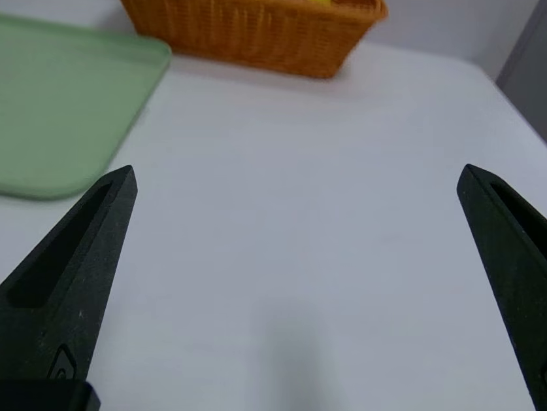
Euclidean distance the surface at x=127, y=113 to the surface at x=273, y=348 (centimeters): 23.4
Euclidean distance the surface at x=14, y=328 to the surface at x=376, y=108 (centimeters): 41.9
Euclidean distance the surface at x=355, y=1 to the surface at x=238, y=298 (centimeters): 42.5
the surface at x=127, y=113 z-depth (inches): 13.6
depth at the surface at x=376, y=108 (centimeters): 44.0
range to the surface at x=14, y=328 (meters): 0.066
